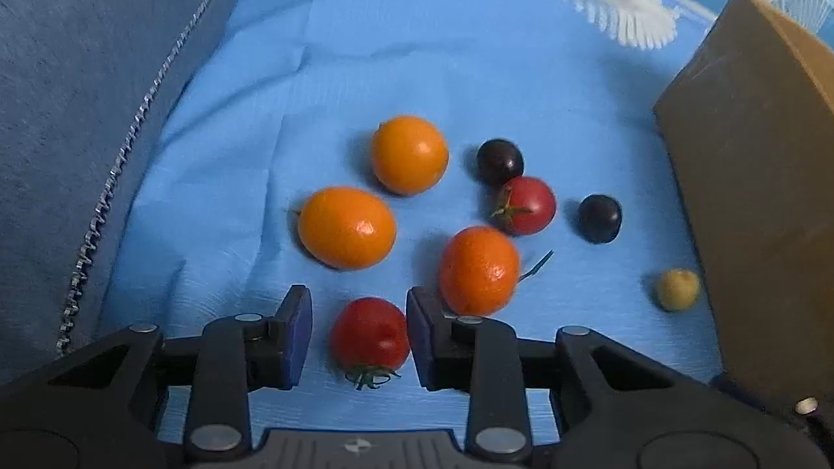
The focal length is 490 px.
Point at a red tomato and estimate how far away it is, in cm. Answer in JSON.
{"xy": [371, 334], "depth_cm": 17.5}
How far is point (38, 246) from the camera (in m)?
0.122
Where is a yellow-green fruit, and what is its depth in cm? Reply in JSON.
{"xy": [678, 289], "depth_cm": 22.7}
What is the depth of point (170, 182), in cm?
22.1
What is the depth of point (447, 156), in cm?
23.9
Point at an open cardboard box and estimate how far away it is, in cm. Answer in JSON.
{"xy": [777, 202], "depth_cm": 21.2}
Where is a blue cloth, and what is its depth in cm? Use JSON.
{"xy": [440, 58], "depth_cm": 31.5}
